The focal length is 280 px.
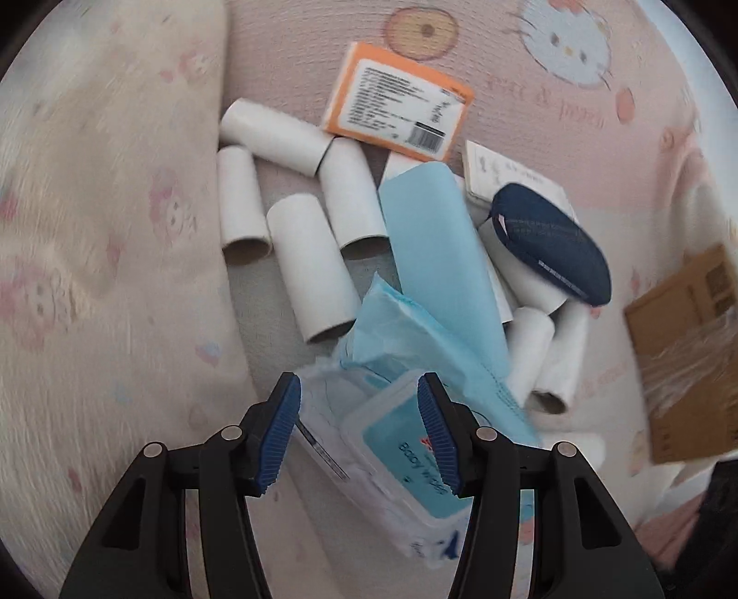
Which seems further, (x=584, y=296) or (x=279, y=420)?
(x=584, y=296)

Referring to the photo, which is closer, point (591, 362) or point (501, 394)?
point (501, 394)

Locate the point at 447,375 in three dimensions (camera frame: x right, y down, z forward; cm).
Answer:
(4.2, 3.6, 14.0)

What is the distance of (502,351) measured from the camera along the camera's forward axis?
172 mm

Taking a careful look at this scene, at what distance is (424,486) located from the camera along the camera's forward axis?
133 millimetres

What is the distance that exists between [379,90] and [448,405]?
241 millimetres

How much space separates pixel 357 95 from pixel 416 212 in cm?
12.1

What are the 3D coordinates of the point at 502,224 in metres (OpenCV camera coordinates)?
(0.104, -0.063, 0.194)

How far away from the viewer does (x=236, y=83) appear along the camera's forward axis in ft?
0.612

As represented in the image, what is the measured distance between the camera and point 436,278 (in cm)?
18.7

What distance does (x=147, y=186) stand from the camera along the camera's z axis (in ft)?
0.326

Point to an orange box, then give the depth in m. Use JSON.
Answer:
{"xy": [398, 108], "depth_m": 0.202}

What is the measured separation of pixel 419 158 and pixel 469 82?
10.8 cm

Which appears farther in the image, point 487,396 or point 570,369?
point 570,369

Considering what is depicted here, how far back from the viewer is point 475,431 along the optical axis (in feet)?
0.242

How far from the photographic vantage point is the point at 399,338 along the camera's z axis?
0.481 ft

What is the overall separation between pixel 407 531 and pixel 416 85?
336 millimetres

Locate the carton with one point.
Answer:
(682, 349)

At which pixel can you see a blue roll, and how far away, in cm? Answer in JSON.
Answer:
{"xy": [442, 262], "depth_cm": 18.5}

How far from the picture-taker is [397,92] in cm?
19.2

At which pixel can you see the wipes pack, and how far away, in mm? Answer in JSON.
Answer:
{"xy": [392, 442], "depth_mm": 138}
